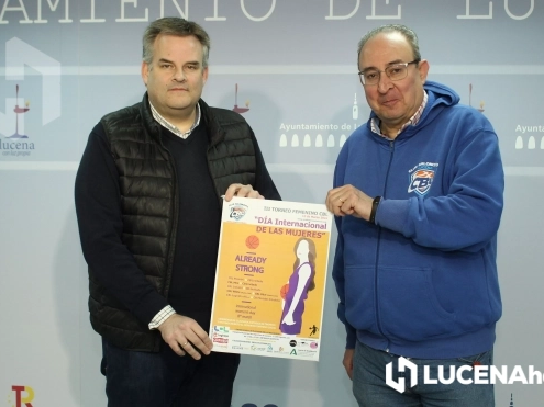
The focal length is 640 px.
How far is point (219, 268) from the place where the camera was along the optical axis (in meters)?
2.14

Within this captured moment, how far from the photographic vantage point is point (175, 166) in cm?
215

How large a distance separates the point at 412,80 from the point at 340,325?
1633mm

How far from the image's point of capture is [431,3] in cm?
310

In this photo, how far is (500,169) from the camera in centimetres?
194

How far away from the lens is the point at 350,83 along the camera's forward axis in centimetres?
318

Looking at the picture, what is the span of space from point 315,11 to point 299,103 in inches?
18.1

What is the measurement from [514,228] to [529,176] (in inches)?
10.4

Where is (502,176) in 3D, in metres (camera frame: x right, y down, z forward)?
(0.70, -0.08, 1.95)

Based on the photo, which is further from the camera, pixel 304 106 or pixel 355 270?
pixel 304 106

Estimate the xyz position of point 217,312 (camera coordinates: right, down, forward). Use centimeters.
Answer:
(-18, 36, 214)

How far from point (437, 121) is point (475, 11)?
1.35 metres

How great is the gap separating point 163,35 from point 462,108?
1.01m

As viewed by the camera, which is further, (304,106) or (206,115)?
(304,106)

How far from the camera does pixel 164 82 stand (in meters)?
2.12

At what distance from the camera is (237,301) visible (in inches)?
84.6

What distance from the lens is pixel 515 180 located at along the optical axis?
10.2 feet

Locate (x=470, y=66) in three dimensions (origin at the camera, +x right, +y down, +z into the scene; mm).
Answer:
(967, -668, 3109)

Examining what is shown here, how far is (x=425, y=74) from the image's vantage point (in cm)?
209

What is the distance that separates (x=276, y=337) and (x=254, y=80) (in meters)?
1.53
